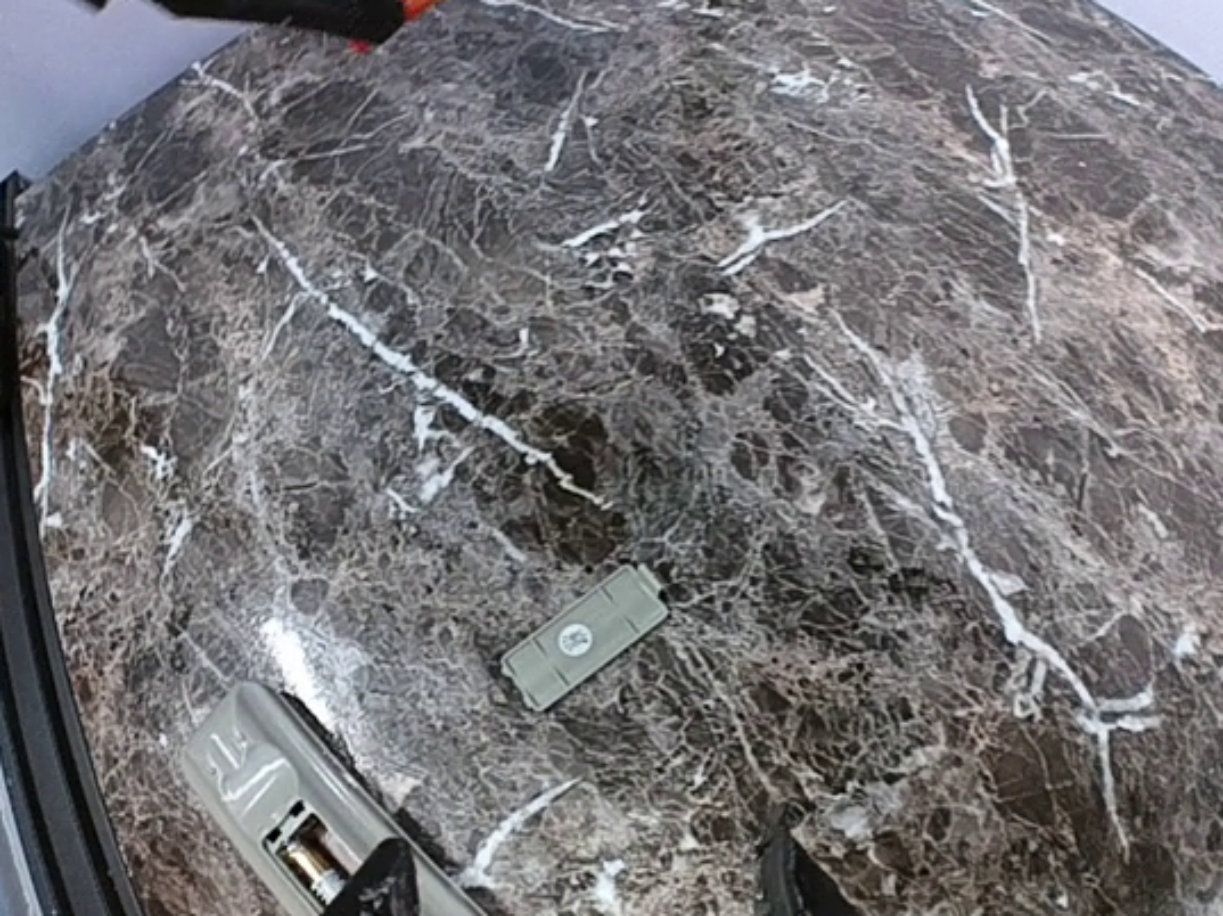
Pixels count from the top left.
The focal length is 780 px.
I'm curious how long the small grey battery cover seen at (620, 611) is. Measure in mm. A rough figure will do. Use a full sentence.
Lengthwise, the small grey battery cover seen at (620, 611) comes in at around 59mm.

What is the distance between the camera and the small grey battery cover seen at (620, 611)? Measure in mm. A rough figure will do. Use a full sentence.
The estimated depth of the small grey battery cover seen at (620, 611) from the camera is 260mm.

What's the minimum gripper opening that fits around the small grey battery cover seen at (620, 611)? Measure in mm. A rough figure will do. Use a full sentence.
Side to side, the width of the small grey battery cover seen at (620, 611) is about 24mm.

